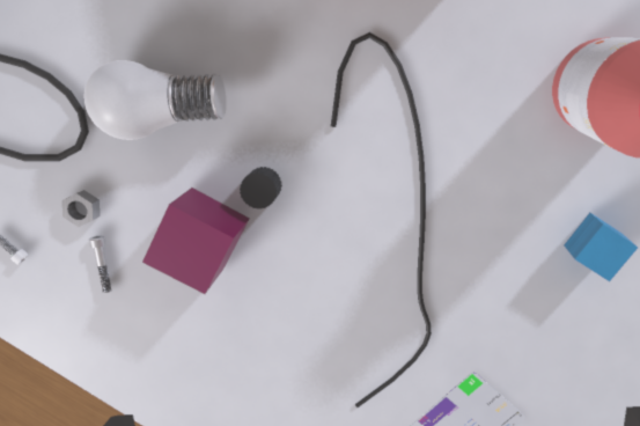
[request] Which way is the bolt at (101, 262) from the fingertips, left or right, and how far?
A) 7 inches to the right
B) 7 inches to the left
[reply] B
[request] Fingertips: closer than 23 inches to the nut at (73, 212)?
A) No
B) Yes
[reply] B
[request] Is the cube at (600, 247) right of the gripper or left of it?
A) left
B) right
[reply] B
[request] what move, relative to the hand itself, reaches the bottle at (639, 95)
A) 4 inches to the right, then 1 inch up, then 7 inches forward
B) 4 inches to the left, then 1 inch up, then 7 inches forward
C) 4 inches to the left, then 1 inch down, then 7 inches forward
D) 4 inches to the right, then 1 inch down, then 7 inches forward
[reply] A
